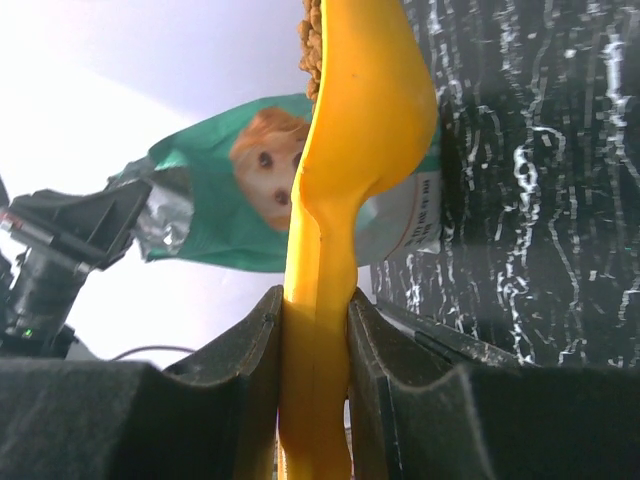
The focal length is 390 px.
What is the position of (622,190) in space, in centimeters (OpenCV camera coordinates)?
(20.2, -3.6, 25.9)

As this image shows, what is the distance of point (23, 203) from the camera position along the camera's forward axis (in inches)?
14.22

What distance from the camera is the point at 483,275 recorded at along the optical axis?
1.428 feet

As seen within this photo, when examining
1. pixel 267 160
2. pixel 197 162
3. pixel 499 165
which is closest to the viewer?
pixel 197 162

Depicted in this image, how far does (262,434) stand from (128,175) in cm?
35.3

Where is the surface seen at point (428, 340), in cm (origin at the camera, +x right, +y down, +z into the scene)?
(16.9, 15.1, 61.1)

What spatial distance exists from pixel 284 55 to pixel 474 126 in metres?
0.624

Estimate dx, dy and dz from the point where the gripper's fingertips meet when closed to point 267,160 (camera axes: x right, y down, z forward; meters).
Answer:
(-0.045, -0.092, 0.191)

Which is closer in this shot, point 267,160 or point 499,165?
point 267,160

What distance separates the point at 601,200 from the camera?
0.905 feet

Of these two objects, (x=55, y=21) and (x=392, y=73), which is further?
(x=55, y=21)

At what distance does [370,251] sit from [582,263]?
0.192m

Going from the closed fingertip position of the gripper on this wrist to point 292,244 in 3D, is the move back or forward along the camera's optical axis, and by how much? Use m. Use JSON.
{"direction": "back", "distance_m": 0.021}

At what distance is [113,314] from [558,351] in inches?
33.42

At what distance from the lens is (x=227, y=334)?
0.315ft

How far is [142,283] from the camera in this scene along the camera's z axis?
0.867 meters

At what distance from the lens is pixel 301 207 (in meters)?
0.126

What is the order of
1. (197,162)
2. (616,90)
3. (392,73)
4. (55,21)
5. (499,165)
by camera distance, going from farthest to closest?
(55,21) → (499,165) → (197,162) → (616,90) → (392,73)

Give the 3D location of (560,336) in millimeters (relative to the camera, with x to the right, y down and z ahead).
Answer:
(203, 78, 328)

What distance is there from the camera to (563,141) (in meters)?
0.303

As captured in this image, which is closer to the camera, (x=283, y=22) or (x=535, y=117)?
(x=535, y=117)

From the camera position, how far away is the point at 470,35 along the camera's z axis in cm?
41.2

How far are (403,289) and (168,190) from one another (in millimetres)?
462

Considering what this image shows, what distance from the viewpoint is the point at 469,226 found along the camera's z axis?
17.84 inches

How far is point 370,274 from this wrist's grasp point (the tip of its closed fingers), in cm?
75.4

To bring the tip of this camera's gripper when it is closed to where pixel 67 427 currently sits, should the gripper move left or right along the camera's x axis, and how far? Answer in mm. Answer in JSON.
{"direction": "left", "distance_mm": 18}
